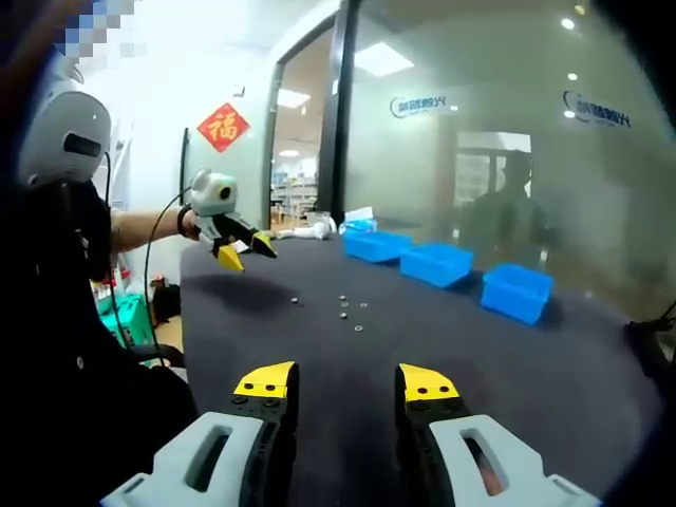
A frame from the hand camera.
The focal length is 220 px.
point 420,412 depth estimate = 6 cm.
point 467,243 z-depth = 62 cm.
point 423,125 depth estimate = 65 cm.
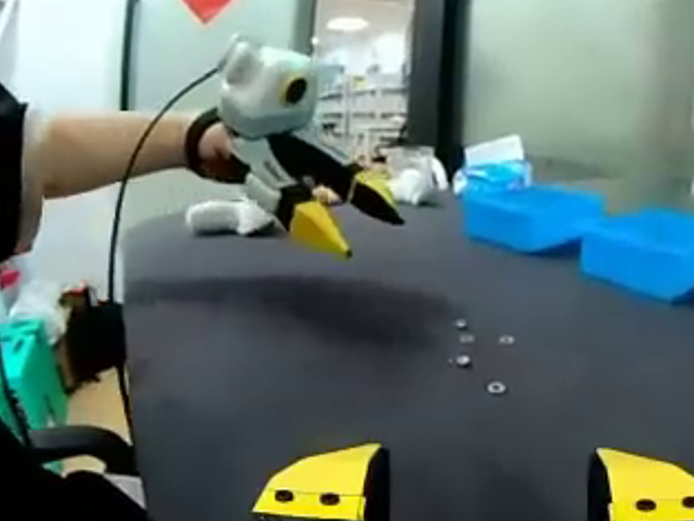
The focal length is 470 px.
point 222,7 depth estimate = 160 cm.
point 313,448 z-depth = 22 cm.
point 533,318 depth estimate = 34 cm.
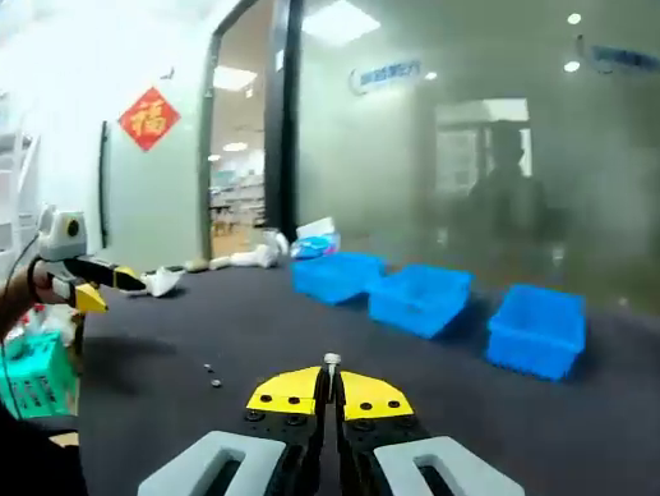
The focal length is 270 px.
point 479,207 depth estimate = 52 cm.
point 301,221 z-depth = 98 cm.
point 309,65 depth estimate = 83 cm.
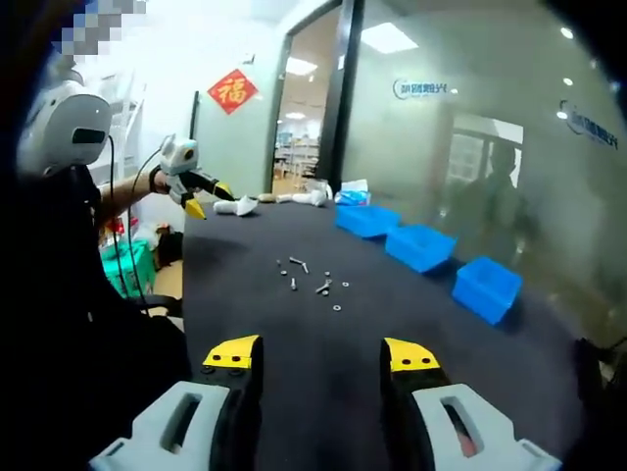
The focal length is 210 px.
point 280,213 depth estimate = 64 cm.
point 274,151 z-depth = 171 cm.
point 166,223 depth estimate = 151 cm.
